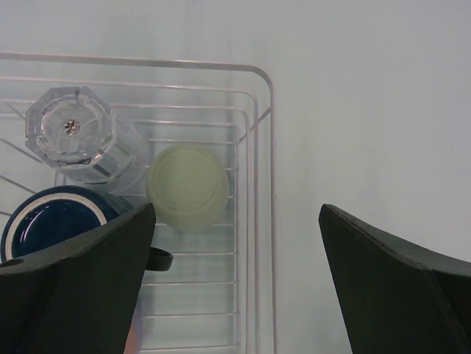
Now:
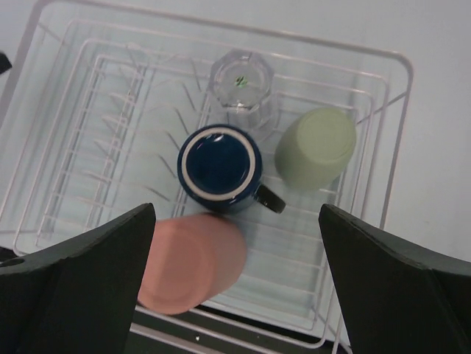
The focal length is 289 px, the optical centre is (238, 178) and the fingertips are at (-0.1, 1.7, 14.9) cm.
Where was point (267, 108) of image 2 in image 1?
[120, 150]
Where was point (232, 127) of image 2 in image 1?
[68, 190]
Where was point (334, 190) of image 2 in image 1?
[230, 222]
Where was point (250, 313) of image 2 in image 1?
out of view
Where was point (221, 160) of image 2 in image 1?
[66, 229]
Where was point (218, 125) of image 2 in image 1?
[49, 192]
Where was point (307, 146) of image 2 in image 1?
[163, 197]
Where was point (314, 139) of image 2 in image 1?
[171, 187]
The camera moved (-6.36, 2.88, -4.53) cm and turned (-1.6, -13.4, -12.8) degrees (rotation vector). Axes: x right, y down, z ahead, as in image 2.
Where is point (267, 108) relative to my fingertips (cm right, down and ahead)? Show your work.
Match in image 1: (120, 150)
Lens distortion: small
With the camera's turn undone = (120, 150) rotated by (1.6, 13.4, 12.8) degrees = (202, 127)
Disparity in x = 202 − 267 = -65 px
Pixels from centre = 202 − 238 = -36 px
Depth = (focal length × move right − pixels from centre × move ahead) ÷ disparity = (289 × (-6.36) − (-36) × (-4.53)) ÷ (-65) = (-1838.04 − 163.08) ÷ (-65) = -2001.12 ÷ (-65) = 30.8 cm
Right of the camera = (x − centre x) × depth ÷ focal length = (267 − 238) × 30.8 ÷ 289 = 3.1 cm
Down from the camera = (y − centre y) × depth ÷ focal length = (108 − 178) × 30.8 ÷ 289 = -7.5 cm
Offset = (right, down, depth) − fingertips = (3.1, -7.5, 30.8) − (-0.1, 1.7, 14.9) = (3.2, -9.2, 15.9) cm
Would closing now pinch that exact spot? no
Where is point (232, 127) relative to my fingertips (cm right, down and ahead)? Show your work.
Match in image 1: (68, 190)
Lens distortion: small
With the camera's turn undone = (68, 190) rotated by (1.6, 13.4, 12.8) degrees = (151, 154)
Disparity in x = 151 − 232 = -81 px
Pixels from centre = 151 − 238 = -87 px
Depth = (focal length × move right − pixels from centre × move ahead) ÷ disparity = (289 × (-6.36) − (-87) × (-4.53)) ÷ (-81) = (-1838.04 − 394.11) ÷ (-81) = -2232.15 ÷ (-81) = 27.6 cm
Right of the camera = (x − centre x) × depth ÷ focal length = (232 − 238) × 27.6 ÷ 289 = -0.6 cm
Down from the camera = (y − centre y) × depth ÷ focal length = (127 − 178) × 27.6 ÷ 289 = -4.9 cm
Offset = (right, down, depth) − fingertips = (-0.6, -4.9, 27.6) − (-0.1, 1.7, 14.9) = (-0.5, -6.6, 12.7) cm
Would closing now pinch that exact spot? no
